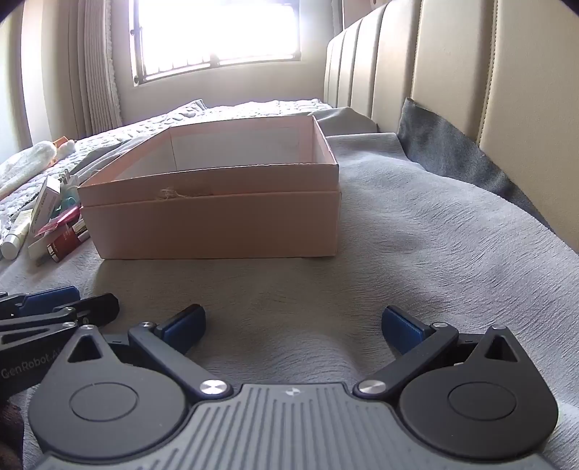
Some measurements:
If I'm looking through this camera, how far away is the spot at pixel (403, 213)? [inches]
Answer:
9.0
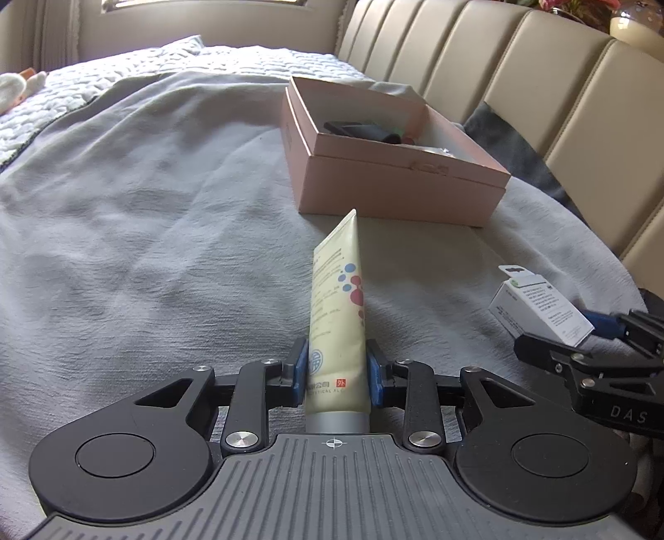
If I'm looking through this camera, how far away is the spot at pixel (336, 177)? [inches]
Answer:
8.8
